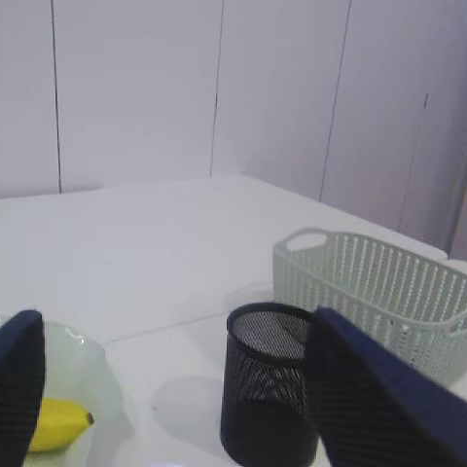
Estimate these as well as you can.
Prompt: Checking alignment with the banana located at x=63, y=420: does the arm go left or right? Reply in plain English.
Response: Horizontally, the banana located at x=63, y=420 is offset from the gripper to the left.

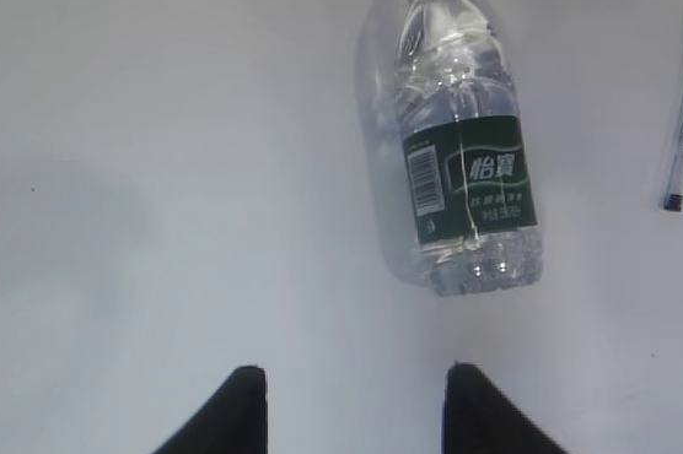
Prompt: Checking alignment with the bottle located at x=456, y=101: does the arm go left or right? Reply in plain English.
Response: Horizontally, the bottle located at x=456, y=101 is offset from the gripper to the right.

